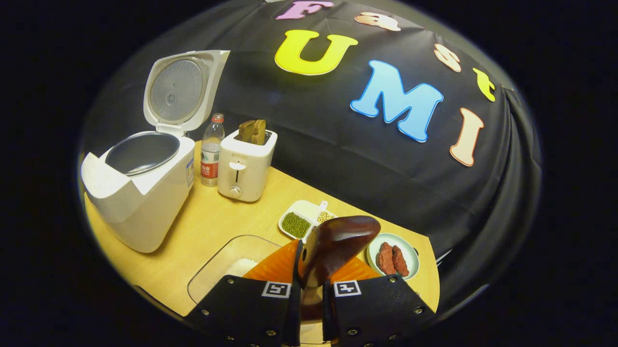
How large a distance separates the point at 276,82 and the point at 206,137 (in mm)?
423

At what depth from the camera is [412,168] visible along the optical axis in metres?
0.549

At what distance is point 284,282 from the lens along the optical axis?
73 millimetres

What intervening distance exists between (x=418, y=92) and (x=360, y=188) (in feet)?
1.792

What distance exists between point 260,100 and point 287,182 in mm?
421

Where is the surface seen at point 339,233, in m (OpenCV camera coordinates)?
(0.013, 0.028, 0.063)

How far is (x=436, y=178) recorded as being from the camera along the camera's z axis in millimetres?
523

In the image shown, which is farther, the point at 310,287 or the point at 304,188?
the point at 304,188

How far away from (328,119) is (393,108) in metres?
0.271

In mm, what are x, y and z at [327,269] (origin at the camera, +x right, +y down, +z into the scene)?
(9, 56, 70)

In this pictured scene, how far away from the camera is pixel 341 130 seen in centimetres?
56.8

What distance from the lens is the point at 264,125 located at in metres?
0.381

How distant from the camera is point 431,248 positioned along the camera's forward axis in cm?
41.7

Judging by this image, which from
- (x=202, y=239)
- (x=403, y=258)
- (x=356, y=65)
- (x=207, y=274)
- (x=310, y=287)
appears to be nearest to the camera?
(x=310, y=287)

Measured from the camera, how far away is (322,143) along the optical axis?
601 mm

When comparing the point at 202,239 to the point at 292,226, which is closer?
the point at 202,239

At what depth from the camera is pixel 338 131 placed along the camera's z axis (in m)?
0.573

